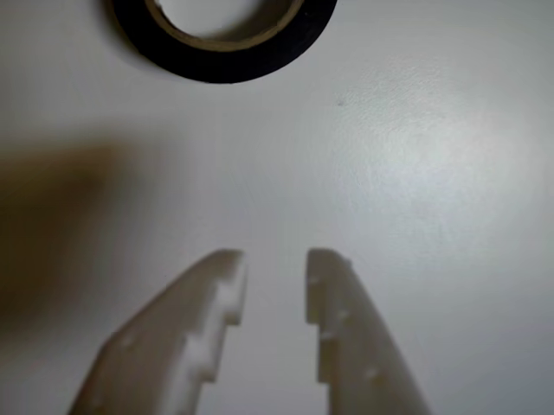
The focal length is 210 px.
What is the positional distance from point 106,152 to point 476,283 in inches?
11.73

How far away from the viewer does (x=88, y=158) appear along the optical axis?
0.151 meters

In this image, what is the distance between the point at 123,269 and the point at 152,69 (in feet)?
0.480

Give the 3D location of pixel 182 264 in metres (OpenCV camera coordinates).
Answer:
(-0.068, 0.044, 0.164)

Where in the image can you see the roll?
(226,51)

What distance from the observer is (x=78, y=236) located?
0.160 metres

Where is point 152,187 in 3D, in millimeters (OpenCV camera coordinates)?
(-86, -15, 155)

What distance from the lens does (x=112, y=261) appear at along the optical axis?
0.163 meters

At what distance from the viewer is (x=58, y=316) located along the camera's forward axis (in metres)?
0.168

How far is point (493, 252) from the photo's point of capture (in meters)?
0.164

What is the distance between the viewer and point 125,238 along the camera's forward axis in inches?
6.33

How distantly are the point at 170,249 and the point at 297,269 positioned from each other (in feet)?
0.321

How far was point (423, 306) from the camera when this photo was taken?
17.1cm

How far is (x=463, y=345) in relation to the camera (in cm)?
17.5

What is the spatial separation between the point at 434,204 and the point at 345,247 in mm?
73
